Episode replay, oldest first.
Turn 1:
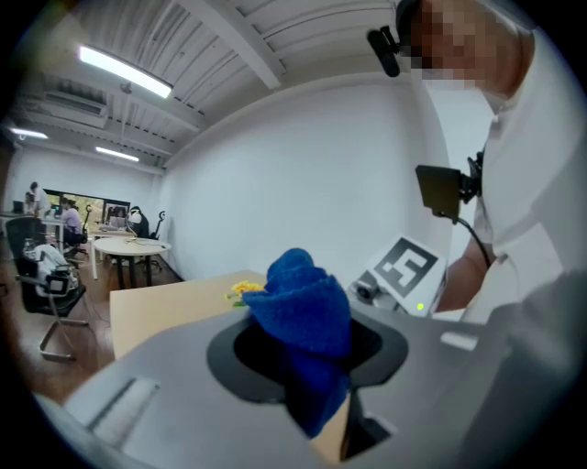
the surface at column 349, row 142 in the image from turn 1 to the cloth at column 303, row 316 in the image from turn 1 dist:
1104 mm
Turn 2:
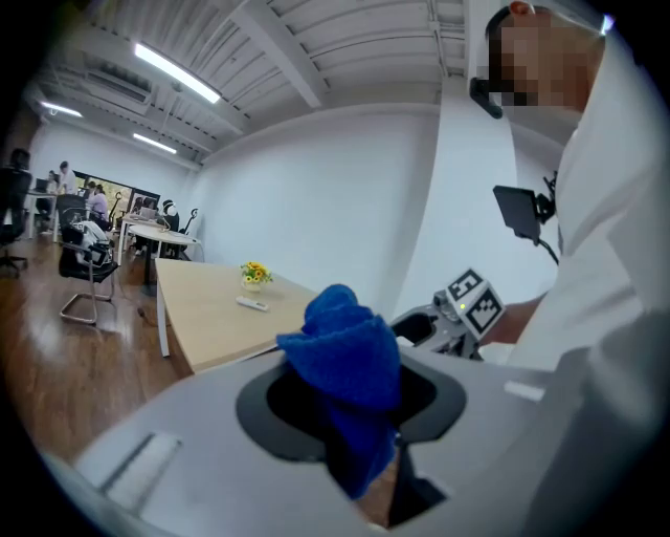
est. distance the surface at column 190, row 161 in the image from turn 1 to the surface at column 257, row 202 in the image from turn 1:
2056 mm
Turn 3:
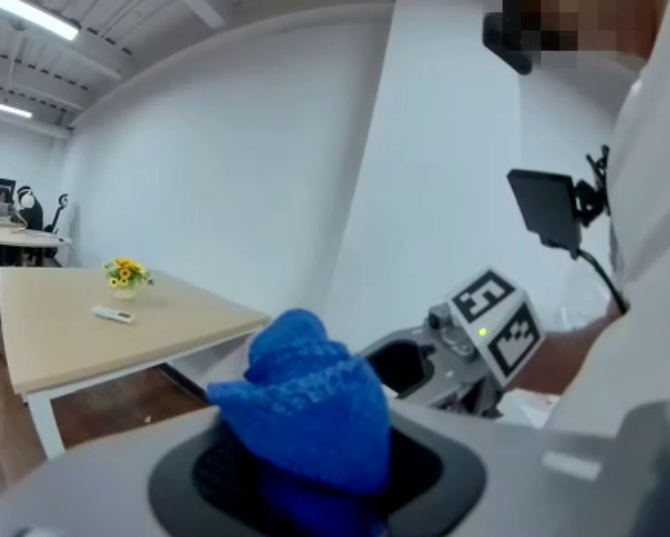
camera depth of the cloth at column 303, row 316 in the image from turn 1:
68 mm
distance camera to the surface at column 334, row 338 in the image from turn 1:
67 mm
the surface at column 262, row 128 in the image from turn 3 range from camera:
1144 mm
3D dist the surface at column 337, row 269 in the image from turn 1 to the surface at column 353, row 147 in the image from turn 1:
848 mm
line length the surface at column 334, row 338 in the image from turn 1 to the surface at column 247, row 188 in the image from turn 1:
1383 mm
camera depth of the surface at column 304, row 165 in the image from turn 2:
1436 mm
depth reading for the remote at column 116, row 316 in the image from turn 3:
517 mm
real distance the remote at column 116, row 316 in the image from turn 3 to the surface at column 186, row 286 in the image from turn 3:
663 mm
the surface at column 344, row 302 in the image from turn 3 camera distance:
769 mm
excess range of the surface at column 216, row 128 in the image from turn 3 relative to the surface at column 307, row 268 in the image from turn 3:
161 mm
